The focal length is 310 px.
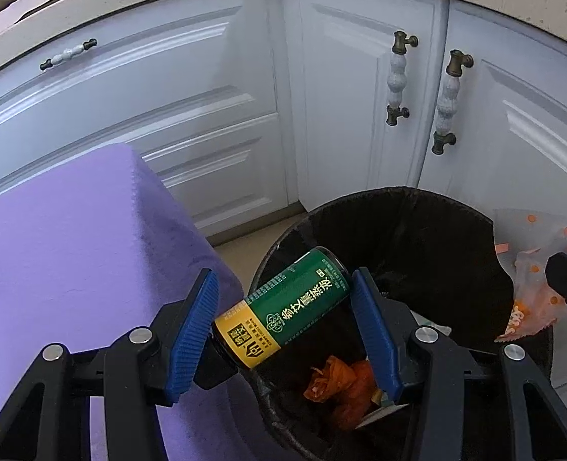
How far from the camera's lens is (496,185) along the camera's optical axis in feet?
0.864

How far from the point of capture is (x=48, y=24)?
32.1 cm

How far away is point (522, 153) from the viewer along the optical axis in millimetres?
217

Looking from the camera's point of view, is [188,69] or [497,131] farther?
[188,69]

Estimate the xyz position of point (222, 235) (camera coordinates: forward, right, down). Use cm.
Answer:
(88.3, -17.4, 1.6)

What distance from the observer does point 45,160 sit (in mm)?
502

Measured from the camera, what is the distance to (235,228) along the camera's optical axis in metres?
0.888

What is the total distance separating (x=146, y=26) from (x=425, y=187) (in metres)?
0.527

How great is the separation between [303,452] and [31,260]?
23.7 centimetres

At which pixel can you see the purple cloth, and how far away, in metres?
(47, 236), 0.199 metres

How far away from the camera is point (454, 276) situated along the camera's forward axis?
0.315m

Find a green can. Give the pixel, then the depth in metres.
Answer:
[292,307], 0.106 metres

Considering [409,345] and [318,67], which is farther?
[318,67]

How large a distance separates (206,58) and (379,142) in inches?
14.43

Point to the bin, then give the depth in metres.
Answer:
(285,236), 0.268 metres

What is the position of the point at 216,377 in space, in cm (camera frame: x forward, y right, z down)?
(10.9, -2.5, 5.7)

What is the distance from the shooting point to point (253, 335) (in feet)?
0.334

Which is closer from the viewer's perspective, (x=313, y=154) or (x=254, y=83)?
(x=254, y=83)

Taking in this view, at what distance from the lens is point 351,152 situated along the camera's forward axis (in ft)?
1.681

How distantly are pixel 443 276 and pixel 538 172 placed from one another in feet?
0.538
